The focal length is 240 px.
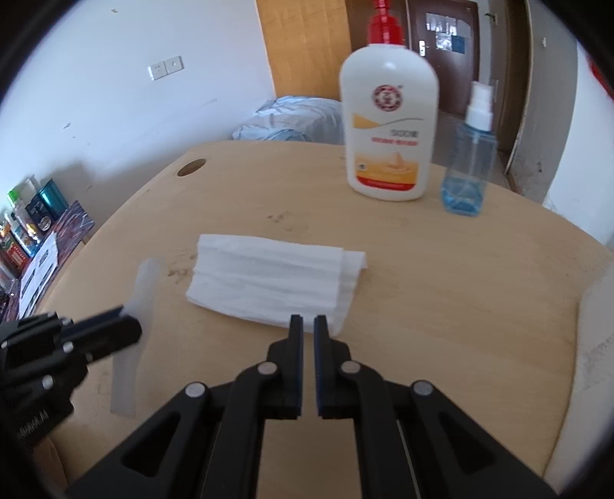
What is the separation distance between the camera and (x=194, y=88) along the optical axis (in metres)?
0.841

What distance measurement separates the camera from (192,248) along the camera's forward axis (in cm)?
21.5

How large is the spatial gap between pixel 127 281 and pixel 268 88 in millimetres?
1588

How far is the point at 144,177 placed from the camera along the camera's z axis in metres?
0.845

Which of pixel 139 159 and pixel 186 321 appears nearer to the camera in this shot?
pixel 186 321

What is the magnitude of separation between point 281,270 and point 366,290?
61mm

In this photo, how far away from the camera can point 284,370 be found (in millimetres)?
79

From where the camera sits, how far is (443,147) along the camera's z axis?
69.65 inches

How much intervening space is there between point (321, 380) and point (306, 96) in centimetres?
161.2

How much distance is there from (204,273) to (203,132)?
119.1 centimetres

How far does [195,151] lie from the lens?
0.408 metres

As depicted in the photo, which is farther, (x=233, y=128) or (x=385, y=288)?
(x=233, y=128)

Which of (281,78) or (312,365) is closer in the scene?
(312,365)

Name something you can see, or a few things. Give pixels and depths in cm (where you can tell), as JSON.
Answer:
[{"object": "folded white tissue", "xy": [269, 284], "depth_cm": 16.3}, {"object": "white plastic pump bottle", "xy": [390, 131], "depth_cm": 15.8}, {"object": "small clear blue spray bottle", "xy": [470, 169]}]

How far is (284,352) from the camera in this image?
89 mm

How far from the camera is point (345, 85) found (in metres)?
0.147

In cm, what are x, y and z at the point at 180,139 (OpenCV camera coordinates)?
(-63.1, -60.6, 93.0)

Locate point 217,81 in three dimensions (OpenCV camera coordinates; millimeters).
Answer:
(-492, -973, 924)
